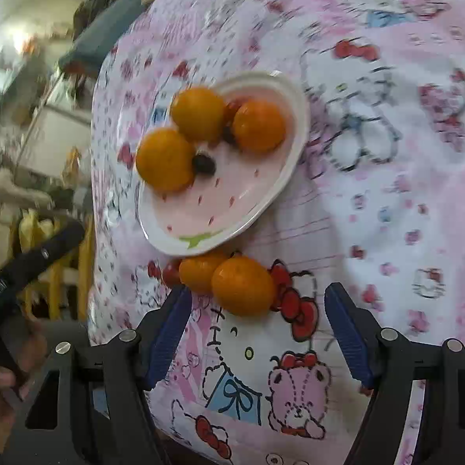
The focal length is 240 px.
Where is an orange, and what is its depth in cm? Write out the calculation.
Position in the image: (244, 289)
Opposite edges: (214, 272), (272, 301)
Apparent span = √((272 − 214)² + (301 − 272)²) = 65 px
Actual span ≈ 4.3 cm
Distance = focal length × actual span / apparent span = 240 × 4.3 / 65 = 15.9 cm
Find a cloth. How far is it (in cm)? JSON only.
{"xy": [431, 193], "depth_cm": 12.1}
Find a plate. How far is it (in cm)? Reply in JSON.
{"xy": [187, 223], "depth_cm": 22.1}
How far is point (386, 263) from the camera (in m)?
0.122
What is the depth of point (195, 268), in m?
0.173
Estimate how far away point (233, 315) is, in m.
0.183
